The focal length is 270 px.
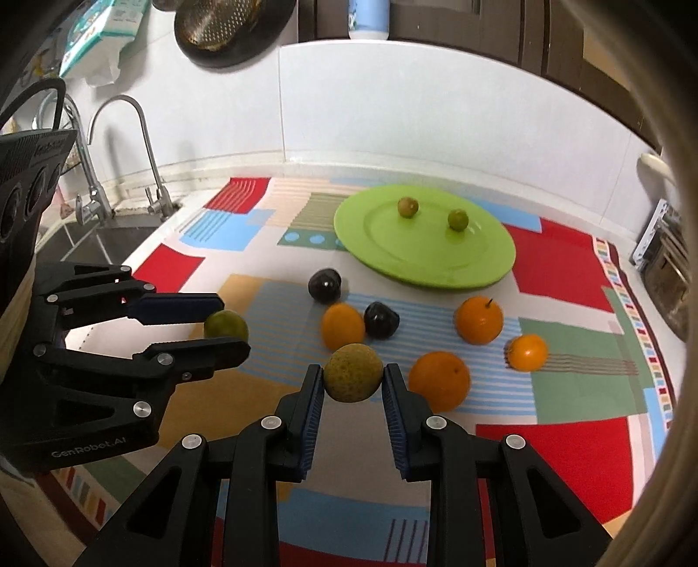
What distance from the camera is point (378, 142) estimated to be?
0.350m

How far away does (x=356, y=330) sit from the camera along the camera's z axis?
185 millimetres

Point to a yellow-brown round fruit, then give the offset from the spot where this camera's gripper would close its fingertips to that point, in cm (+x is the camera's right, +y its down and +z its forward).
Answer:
(352,377), offset (-0.1, -0.6, -2.6)

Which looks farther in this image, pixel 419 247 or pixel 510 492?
pixel 419 247

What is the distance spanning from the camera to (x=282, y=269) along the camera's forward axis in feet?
0.868

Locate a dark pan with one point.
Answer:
[227,31]

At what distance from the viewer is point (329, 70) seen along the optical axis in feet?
0.902

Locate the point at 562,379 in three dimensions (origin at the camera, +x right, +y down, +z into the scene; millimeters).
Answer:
(184, 70, 176)

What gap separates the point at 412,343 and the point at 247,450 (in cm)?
16.4

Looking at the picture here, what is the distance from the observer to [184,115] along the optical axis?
0.334 metres

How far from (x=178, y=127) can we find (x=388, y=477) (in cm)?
60.4

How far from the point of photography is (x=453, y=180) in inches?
13.94

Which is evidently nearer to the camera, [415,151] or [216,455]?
[216,455]

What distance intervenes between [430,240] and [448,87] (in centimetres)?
22.9

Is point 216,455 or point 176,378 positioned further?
point 176,378

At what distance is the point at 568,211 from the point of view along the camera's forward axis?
328 millimetres

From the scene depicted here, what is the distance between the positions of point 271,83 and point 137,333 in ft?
1.257

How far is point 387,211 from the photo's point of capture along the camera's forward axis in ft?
1.100

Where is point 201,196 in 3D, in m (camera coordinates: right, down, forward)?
(-0.279, -0.189, 0.410)
